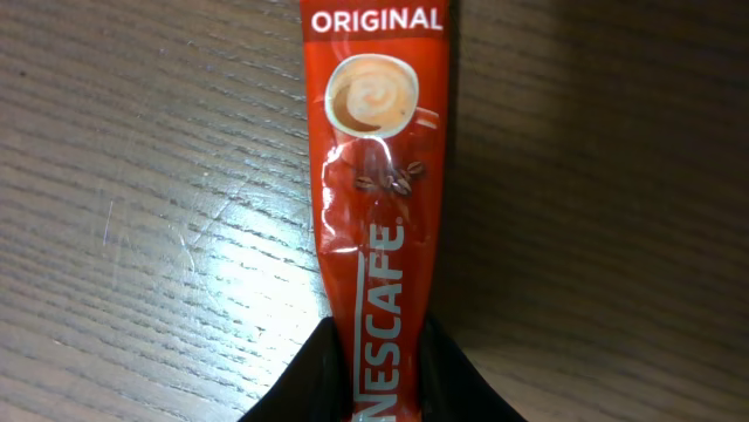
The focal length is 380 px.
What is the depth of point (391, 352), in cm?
8.2
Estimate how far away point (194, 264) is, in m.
0.098
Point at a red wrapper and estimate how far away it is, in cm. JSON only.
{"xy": [376, 40], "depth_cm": 7.4}
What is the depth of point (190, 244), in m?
0.097
